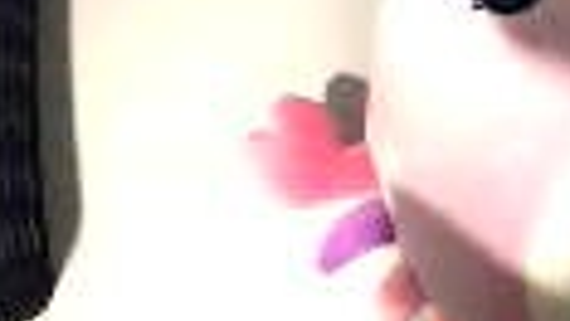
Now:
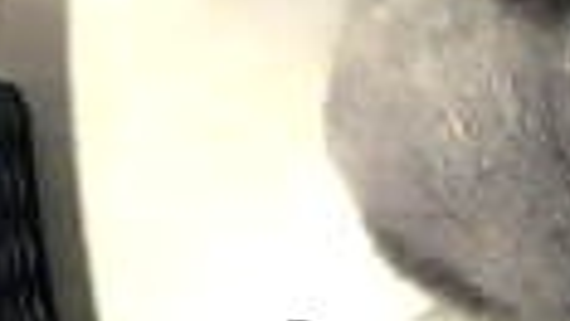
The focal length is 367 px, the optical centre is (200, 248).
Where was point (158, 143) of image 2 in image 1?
out of view
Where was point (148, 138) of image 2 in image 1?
out of view
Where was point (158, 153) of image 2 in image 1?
out of view
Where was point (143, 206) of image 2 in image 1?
out of view
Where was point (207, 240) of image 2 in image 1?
out of view
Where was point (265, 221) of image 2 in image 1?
out of view
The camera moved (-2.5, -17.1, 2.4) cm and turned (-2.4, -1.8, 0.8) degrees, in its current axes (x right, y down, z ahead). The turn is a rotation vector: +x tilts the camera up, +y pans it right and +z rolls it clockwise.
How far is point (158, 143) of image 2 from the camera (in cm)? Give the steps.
Match in image 1: out of view, so can't triangulate
Depth ≈ 14.3 cm
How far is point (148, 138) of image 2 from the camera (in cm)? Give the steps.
Match in image 1: out of view, so can't triangulate
Depth ≈ 14.5 cm
